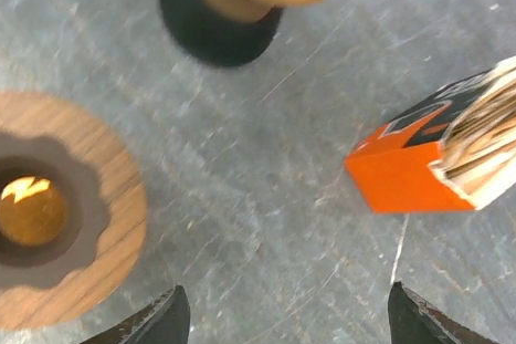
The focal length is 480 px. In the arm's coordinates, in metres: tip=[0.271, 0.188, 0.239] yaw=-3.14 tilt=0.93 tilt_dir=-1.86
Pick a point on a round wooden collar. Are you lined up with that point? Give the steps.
Round wooden collar: at (11, 198)
Spot straight below the gripper: (181, 262)
Offset right in the image ~ -0.093 m
Offset up in the image ~ 0.036 m
Image right, in the arm's axes = (cos(yaw), sin(yaw)) = (cos(-3.14), sin(-3.14)) = (-1.000, -0.002)
Image up, in the arm's axes = (-sin(yaw), cos(yaw)) = (0.002, -1.000)
Move = offset right * image right + offset up * image up = -0.093 * (-1.000, -0.002) + 0.036 * (0.002, -1.000) = (0.093, -0.036) m
Target = tip + move = (0.271, 0.188) + (0.093, -0.036) = (0.364, 0.152) m
Length of the move = sqrt(0.093**2 + (-0.036)**2) = 0.100 m
Lined up (within 0.02 m)? 0.100 >= 0.02, so no
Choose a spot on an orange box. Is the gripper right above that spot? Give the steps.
Orange box: at (424, 167)
Spot straight below the gripper: (181, 262)
Offset right in the image ~ 0.136 m
Offset up in the image ~ 0.064 m
Image right, in the arm's axes = (cos(yaw), sin(yaw)) = (cos(-3.14), sin(-3.14)) = (-1.000, -0.002)
Image up, in the arm's axes = (-sin(yaw), cos(yaw)) = (0.002, -1.000)
Move = offset right * image right + offset up * image up = 0.136 * (-1.000, -0.002) + 0.064 * (0.002, -1.000) = (-0.136, -0.064) m
Target = tip + move = (0.271, 0.188) + (-0.136, -0.064) = (0.135, 0.124) m
Length of the move = sqrt((-0.136)**2 + (-0.064)**2) = 0.150 m
Lined up (within 0.02 m)? 0.150 >= 0.02, so no
